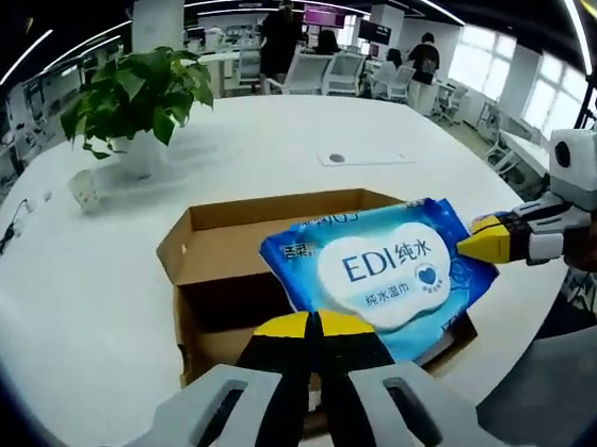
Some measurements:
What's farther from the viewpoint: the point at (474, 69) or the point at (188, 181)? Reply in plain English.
The point at (474, 69) is the more distant one.

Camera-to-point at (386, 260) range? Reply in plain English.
14.0 centimetres or so.

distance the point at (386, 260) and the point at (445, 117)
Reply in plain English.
My estimate is 507.8 centimetres.

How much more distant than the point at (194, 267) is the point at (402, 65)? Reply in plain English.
I'd say 216.5 centimetres.

